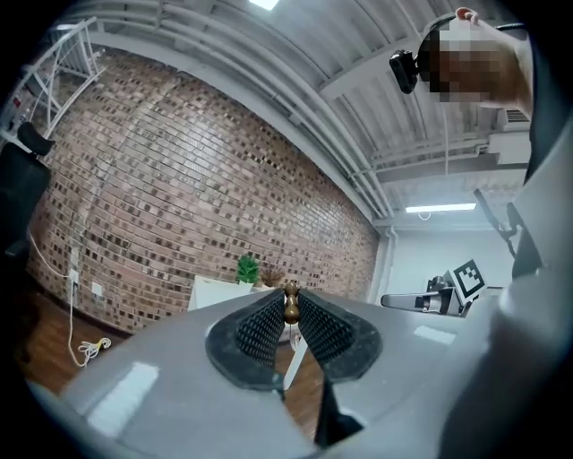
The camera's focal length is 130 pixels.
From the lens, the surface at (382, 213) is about 2.71 metres away.
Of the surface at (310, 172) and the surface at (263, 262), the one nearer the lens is the surface at (263, 262).
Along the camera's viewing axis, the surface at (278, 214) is 1.36 metres out.
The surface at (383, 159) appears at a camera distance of 1.55 metres.
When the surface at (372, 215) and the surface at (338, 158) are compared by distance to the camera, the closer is the surface at (338, 158).
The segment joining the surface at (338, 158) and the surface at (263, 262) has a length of 1.59 metres.
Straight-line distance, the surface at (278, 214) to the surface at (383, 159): 1.65 metres.
